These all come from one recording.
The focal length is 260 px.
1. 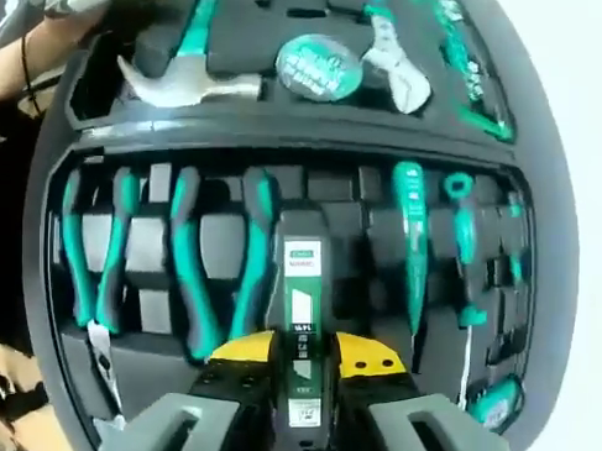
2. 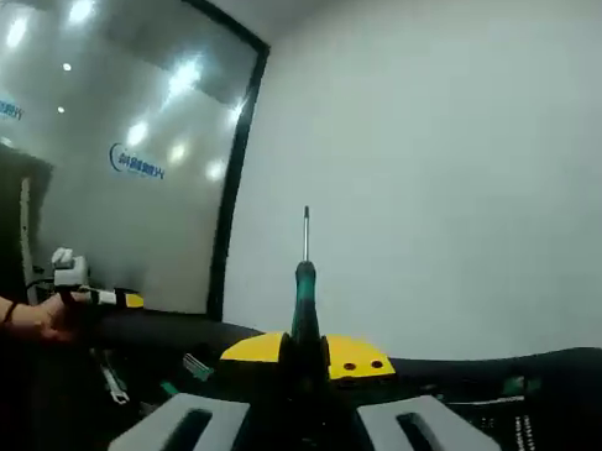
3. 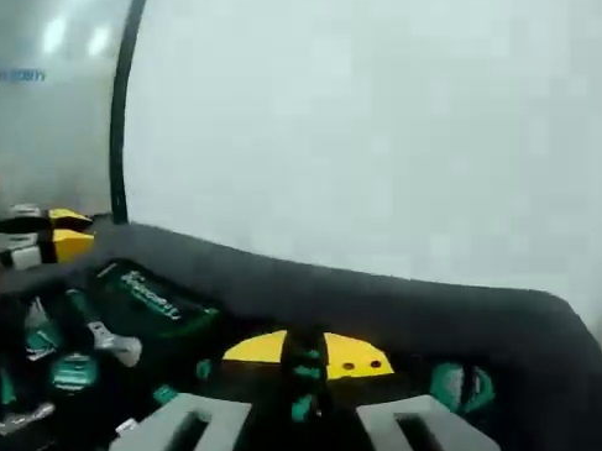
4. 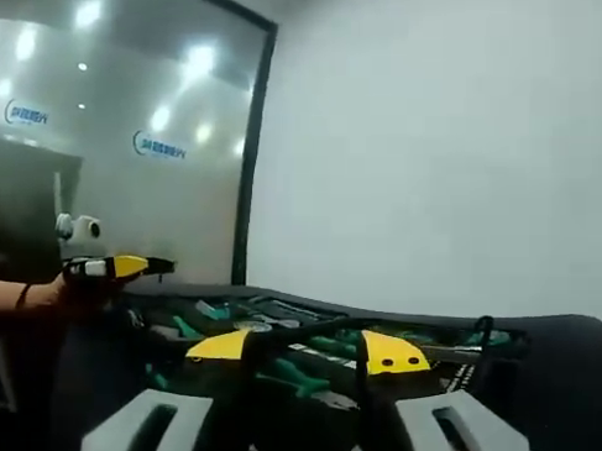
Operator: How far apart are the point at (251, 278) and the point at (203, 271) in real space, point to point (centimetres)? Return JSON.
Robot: {"answer_cm": 21.5}
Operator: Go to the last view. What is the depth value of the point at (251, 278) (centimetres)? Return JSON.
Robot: {"answer_cm": 111.5}
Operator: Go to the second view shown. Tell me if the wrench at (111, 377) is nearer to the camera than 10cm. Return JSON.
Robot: {"answer": false}
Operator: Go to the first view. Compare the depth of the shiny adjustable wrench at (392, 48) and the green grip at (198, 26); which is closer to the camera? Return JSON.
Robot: {"answer": "green grip"}
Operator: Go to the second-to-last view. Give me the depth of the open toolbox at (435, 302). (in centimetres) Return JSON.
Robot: {"answer_cm": 32.2}
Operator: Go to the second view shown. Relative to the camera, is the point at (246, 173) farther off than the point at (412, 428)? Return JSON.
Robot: {"answer": true}
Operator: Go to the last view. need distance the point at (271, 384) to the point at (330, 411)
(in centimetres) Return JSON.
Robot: {"answer_cm": 5.9}
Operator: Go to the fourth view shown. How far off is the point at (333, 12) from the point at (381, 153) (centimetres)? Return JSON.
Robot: {"answer_cm": 85.8}
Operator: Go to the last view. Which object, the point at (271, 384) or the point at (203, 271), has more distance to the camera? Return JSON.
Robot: {"answer": "point at (203, 271)"}
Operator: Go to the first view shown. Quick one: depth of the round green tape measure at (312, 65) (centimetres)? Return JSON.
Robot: {"answer_cm": 13.9}
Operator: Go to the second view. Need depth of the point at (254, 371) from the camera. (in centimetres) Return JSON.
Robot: {"answer_cm": 7.6}
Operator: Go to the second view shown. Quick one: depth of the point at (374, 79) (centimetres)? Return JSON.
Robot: {"answer_cm": 78.6}
